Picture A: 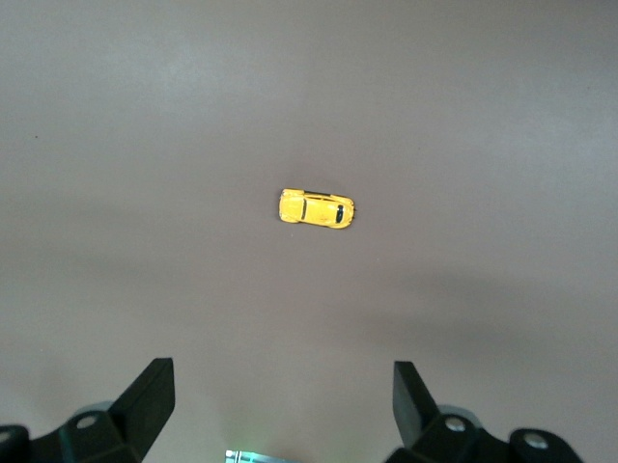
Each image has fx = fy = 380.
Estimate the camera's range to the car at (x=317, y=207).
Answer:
It's about 515 millimetres away.
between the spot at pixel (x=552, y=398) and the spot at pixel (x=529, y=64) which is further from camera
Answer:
Probably the spot at pixel (x=552, y=398).
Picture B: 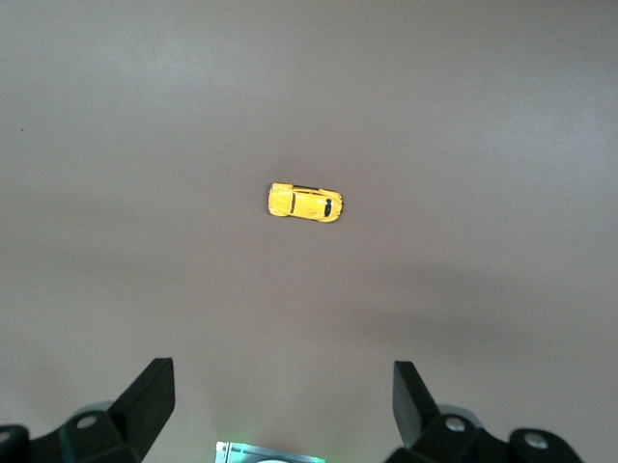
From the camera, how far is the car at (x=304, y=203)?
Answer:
Estimated at 523 millimetres.
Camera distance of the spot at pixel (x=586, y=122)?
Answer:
It's 521 millimetres away.
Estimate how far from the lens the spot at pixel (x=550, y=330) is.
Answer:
About 589 millimetres from the camera.
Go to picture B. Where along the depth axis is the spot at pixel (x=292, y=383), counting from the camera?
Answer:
About 623 millimetres from the camera.
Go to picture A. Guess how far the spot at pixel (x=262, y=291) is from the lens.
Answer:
The depth is 580 millimetres.
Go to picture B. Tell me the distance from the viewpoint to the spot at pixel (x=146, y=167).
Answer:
It's roughly 551 millimetres from the lens.
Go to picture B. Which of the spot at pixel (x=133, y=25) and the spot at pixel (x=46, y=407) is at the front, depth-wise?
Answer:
Pretty sure it's the spot at pixel (x=133, y=25).
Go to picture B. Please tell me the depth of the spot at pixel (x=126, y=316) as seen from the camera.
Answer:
I'd estimate 604 millimetres.
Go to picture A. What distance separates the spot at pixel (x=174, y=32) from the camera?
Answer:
About 509 millimetres.
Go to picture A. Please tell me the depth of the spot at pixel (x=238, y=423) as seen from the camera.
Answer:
The depth is 632 millimetres.
